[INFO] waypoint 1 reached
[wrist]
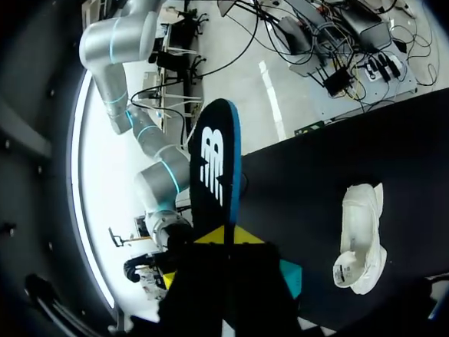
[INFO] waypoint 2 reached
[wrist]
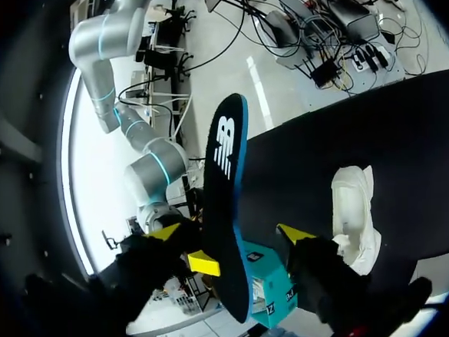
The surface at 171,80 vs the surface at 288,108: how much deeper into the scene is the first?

Around 76.0 inches.

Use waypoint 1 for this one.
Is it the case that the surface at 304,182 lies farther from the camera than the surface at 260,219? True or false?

False.

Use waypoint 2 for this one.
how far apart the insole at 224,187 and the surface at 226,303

Around 6.0 inches.

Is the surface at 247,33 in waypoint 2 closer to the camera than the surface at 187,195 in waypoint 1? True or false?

True.

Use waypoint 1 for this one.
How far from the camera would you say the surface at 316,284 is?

Around 14.0 inches.

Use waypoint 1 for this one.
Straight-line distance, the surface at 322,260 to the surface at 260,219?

Around 11.6 inches.

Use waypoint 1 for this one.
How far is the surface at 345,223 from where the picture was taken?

Around 9.4 inches.

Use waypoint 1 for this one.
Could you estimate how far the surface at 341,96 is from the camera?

Around 30.0 inches.

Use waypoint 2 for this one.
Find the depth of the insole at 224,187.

Around 5.5 inches.

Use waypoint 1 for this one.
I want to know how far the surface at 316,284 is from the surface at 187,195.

Around 120.7 inches.

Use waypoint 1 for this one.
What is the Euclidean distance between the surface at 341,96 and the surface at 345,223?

Around 36.9 inches.

